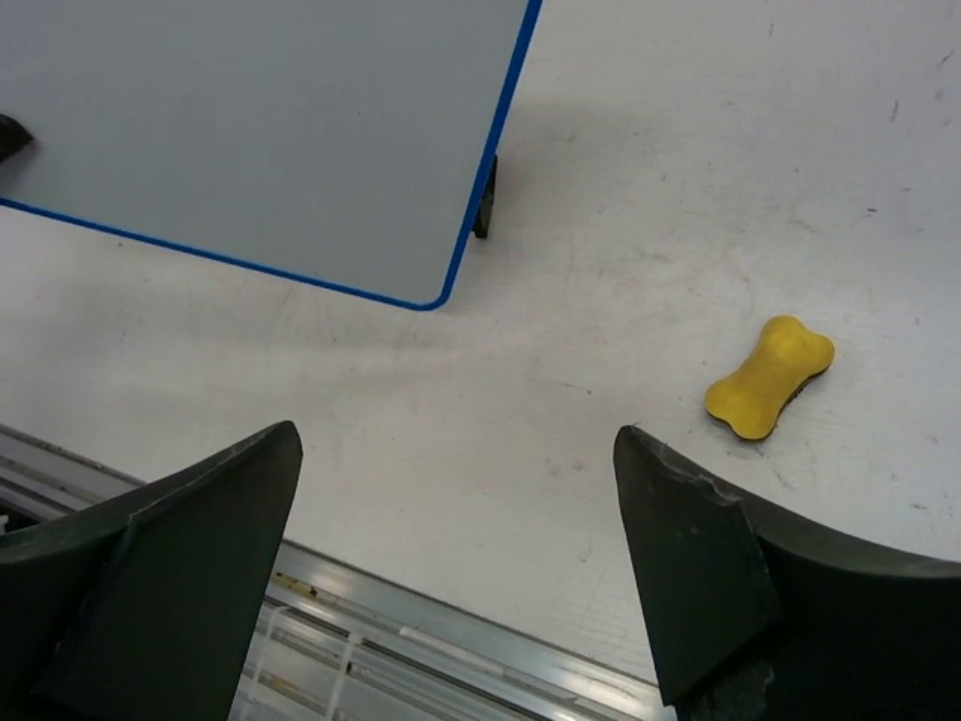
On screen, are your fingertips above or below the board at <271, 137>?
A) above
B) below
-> B
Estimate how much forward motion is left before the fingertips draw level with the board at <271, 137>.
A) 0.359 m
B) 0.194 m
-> B
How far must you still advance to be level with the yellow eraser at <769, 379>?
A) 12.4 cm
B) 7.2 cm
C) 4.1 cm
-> A
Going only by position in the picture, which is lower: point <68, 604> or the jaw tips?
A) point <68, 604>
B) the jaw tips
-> A
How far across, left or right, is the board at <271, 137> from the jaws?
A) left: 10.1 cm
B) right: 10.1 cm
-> A
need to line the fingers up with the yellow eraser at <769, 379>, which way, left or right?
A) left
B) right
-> B
